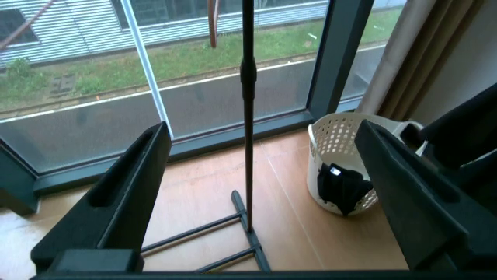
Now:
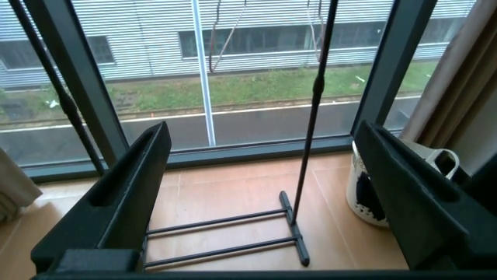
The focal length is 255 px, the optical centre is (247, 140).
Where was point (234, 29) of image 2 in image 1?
out of view
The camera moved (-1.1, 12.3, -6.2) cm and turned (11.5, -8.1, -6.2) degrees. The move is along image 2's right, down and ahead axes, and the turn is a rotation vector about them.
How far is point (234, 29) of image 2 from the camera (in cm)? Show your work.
Match in image 1: out of view, so can't triangulate
Estimated depth ≈ 91.7 cm
